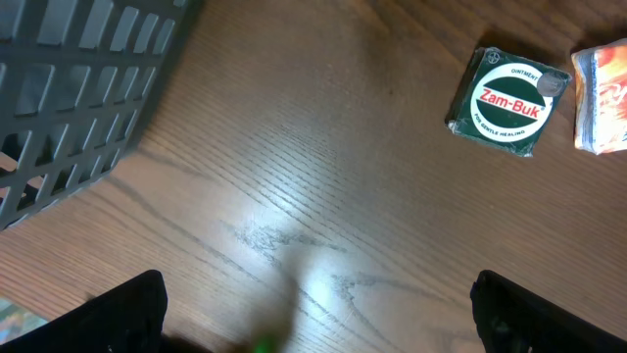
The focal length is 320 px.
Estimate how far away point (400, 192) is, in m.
0.28
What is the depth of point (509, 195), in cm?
27.0
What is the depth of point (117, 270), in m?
0.35
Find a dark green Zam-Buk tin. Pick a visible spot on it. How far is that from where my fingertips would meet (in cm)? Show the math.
Where the fingertips would meet: pixel (312, 289), depth: about 9.5 cm
Dark green Zam-Buk tin: pixel (512, 87), depth: about 22.6 cm
Ahead = object depth - fingertip depth = 22.6 - 9.5 = 13.1 cm
Right of the fingertips: about 14.2 cm
Down from the fingertips: about -9.8 cm
Distance = sqrt(ahead^2 + right^2 + down^2) = sqrt(13.1^2 + 14.2^2 + (-9.8)^2) = 21.7 cm
